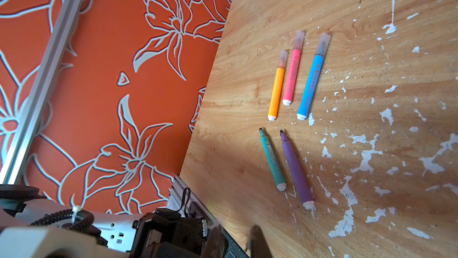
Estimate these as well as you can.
If the arm reached for the image centre instead of the purple pen at [301, 184], which way would it need to shift to reach the purple pen at [301, 184], left or right?
A. right
B. left
-> A
Pushing a blind up over this picture from the bottom, which disappears first: the orange pen at [277, 88] or the purple pen at [301, 184]?
A. the orange pen
B. the purple pen
-> B
In normalised coordinates running from -1 at the left edge to +1 at the right edge, is the purple pen at [301, 184]'s horizontal coordinate positive or negative?
A. negative
B. positive
-> B
